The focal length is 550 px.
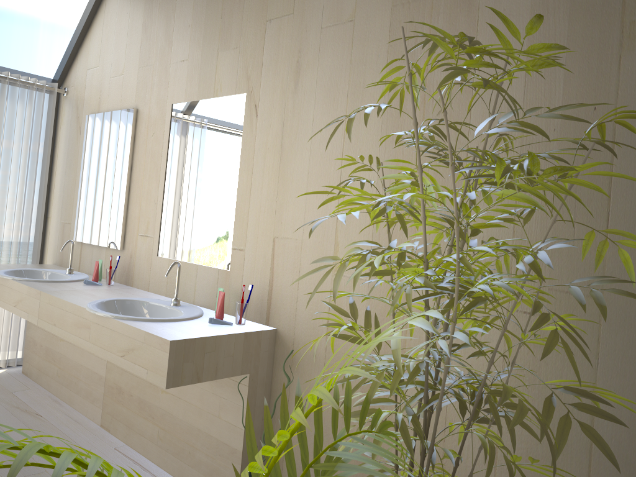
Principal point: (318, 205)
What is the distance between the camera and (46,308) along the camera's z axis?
275 cm

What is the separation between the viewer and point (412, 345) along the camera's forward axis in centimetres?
193

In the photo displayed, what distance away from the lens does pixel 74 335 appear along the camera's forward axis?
8.26 feet

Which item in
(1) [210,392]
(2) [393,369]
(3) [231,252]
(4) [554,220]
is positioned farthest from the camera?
(3) [231,252]

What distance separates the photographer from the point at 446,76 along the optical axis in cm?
93

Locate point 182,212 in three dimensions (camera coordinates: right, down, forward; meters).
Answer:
(-0.73, 0.04, 2.95)

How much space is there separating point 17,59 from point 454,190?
14.1 metres

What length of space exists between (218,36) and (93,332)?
1.57 metres

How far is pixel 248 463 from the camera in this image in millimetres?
2301

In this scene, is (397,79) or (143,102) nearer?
(397,79)

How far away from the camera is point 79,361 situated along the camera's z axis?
10.9 feet

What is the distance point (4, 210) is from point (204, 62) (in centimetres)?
199

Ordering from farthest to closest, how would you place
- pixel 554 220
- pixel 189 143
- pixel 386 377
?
1. pixel 189 143
2. pixel 386 377
3. pixel 554 220

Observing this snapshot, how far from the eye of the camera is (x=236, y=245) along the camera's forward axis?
2.62m

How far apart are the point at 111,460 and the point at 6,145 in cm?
235

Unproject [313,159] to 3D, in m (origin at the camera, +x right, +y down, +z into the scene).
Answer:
(-0.02, -0.19, 2.33)

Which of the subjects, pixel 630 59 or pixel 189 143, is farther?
pixel 189 143

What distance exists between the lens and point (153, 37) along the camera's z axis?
10.9ft

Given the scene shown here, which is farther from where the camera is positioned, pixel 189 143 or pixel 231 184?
pixel 189 143

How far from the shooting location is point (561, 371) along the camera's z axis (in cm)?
158

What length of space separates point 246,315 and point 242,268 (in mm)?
219

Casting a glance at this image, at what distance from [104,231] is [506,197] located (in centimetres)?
296

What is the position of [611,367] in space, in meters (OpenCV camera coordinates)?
(0.80, 0.44, 1.50)
